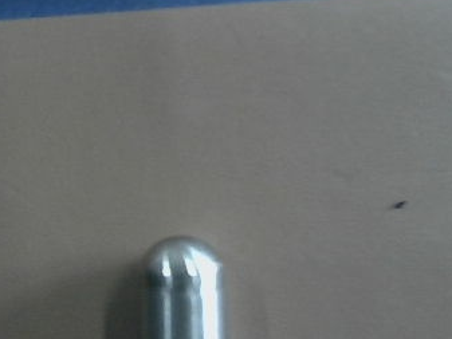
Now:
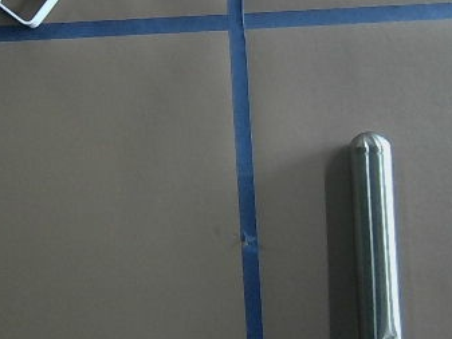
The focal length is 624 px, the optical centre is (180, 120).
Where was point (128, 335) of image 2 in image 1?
out of view
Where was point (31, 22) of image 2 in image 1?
out of view
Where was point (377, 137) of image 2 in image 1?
[193, 253]
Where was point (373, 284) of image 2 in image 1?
out of view
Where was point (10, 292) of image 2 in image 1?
out of view
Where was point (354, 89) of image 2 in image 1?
[167, 141]
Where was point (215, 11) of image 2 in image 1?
out of view
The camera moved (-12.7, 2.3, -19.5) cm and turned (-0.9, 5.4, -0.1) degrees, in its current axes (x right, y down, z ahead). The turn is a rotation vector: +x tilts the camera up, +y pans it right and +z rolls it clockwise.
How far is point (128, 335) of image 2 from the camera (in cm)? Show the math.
Match in image 1: out of view, so can't triangulate
Depth by eye ~ 37.4 cm
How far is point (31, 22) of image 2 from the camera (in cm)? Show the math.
Match in image 1: out of view, so can't triangulate
Depth by eye ~ 37.0 cm
